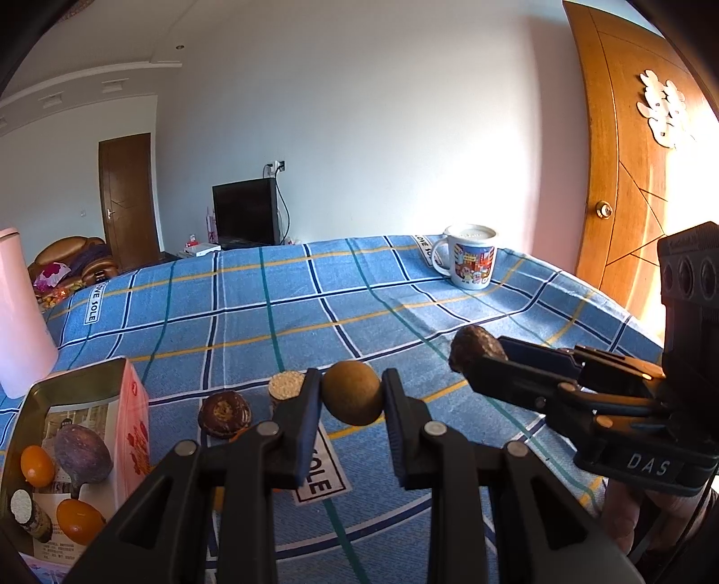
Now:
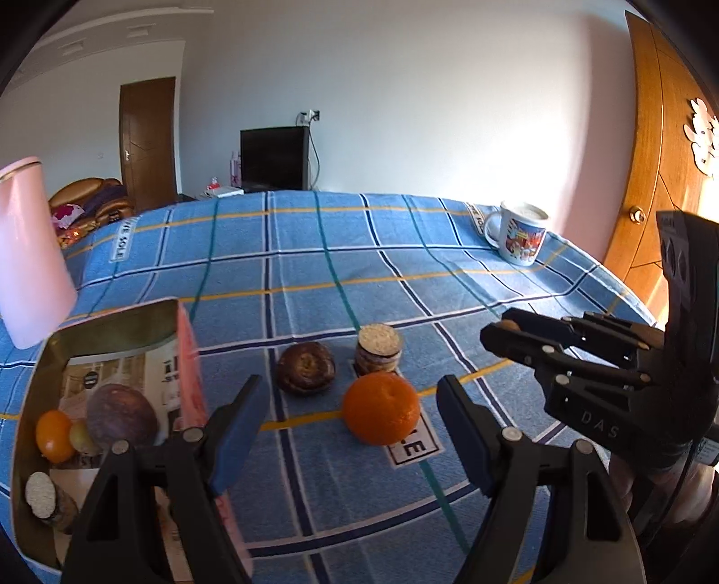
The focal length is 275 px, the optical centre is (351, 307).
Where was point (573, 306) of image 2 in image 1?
[533, 321]
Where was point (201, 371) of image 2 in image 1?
[148, 418]
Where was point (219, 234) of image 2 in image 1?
[174, 296]
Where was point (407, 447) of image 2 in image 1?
[312, 486]
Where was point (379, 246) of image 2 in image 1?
[320, 293]
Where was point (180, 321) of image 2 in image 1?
[125, 376]
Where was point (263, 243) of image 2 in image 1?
[212, 302]
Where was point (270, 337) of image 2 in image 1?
[205, 389]
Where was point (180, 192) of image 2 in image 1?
[163, 250]
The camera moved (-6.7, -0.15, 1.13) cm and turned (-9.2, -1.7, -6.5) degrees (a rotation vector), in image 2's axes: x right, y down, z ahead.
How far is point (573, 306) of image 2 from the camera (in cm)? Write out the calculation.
In image 1: (533, 321)
Lens distortion: too large to triangulate
Depth ≈ 31.9 cm
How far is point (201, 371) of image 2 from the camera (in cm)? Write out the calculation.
In image 1: (148, 418)
Lens distortion: too large to triangulate
Depth ≈ 18.6 cm
